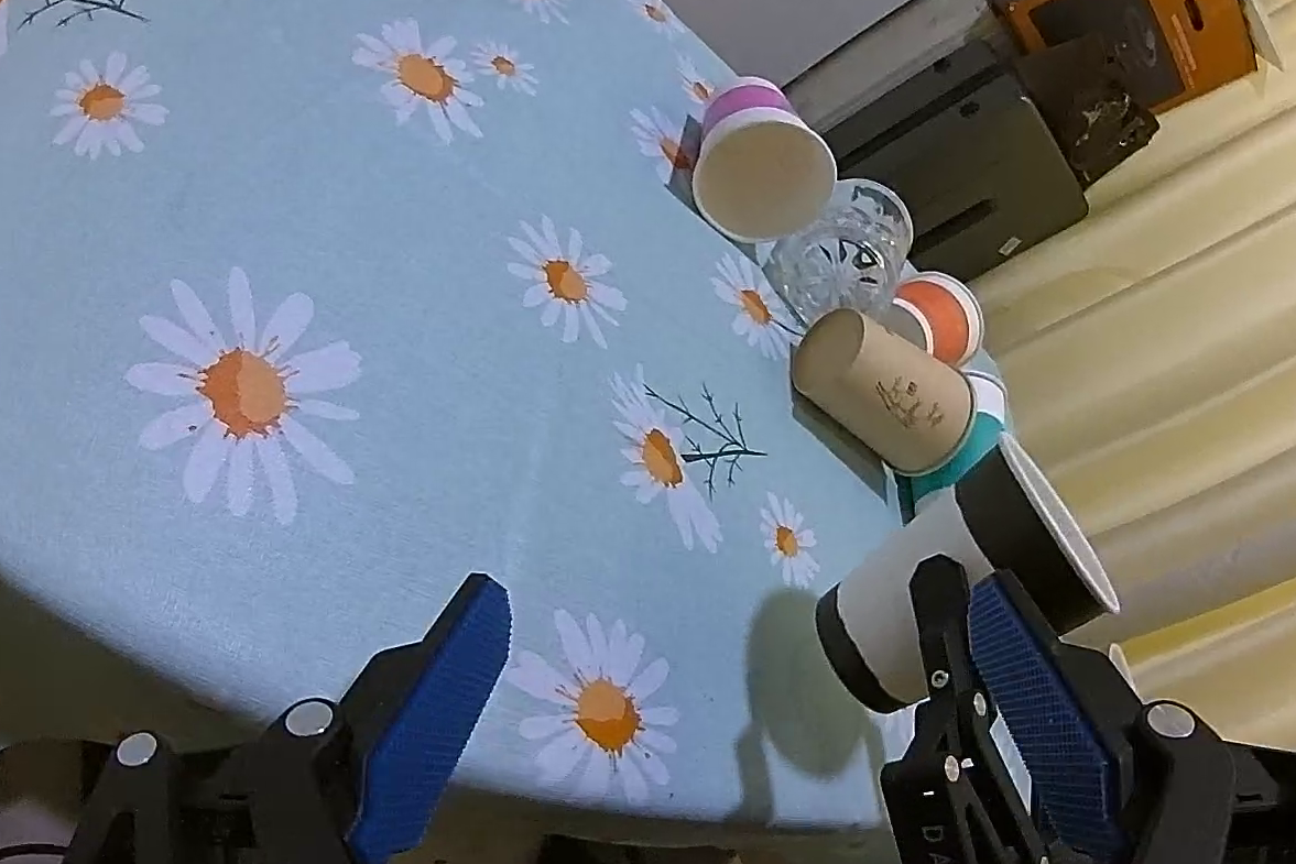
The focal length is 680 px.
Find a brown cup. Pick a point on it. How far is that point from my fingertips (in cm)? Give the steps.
Where the fingertips would meet: pixel (742, 580), depth ≈ 13.1 cm
Brown cup: pixel (884, 389), depth ≈ 33.3 cm
Forward = object depth − fingertip depth = 33.3 − 13.1 = 20.2 cm
Right of the fingertips ≈ 7.0 cm
Down from the fingertips ≈ -4.2 cm
Straight-line distance = √(forward² + right² + down²) = √(20.2² + 7.0² + (-4.2)²) = 21.8 cm
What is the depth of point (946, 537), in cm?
20.6
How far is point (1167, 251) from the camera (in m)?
1.137
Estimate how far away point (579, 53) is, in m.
0.327
